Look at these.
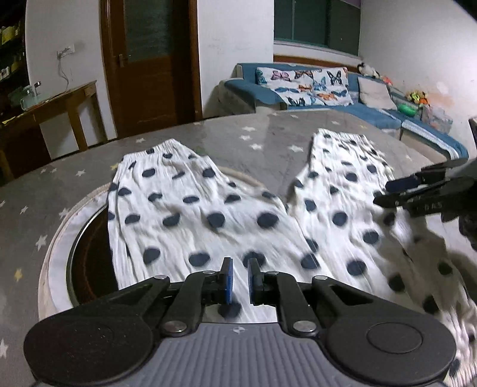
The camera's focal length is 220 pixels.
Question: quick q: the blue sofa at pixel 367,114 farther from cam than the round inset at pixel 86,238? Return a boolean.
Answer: true

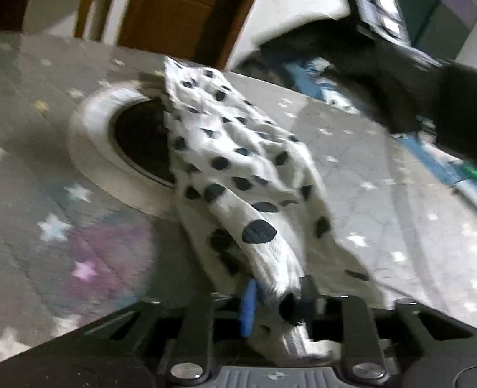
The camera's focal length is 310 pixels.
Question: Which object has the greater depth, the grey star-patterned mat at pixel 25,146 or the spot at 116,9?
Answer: the spot at 116,9

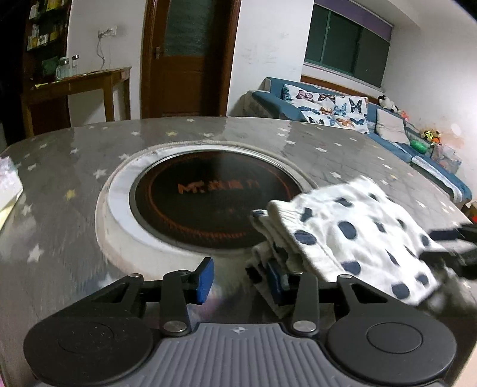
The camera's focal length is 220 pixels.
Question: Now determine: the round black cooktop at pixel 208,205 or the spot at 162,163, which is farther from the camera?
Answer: the spot at 162,163

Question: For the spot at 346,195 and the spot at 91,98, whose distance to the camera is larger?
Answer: the spot at 91,98

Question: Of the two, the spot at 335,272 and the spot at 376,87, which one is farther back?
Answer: the spot at 376,87

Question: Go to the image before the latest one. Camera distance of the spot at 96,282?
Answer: 7.1 in

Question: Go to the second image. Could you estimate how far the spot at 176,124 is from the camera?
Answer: 14.3 in

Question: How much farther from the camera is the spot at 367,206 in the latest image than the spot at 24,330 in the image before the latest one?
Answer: 3.6 in

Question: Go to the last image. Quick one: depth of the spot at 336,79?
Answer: 96.5 in

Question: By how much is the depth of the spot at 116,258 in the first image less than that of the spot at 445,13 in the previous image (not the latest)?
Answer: 94.7 in

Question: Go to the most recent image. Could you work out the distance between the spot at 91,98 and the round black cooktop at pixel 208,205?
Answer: 86.7 in

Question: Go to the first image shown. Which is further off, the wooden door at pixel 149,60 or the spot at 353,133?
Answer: the wooden door at pixel 149,60

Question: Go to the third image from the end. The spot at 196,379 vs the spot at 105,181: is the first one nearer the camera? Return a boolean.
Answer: true

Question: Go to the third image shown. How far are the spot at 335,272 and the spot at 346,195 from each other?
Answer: 5.4 in

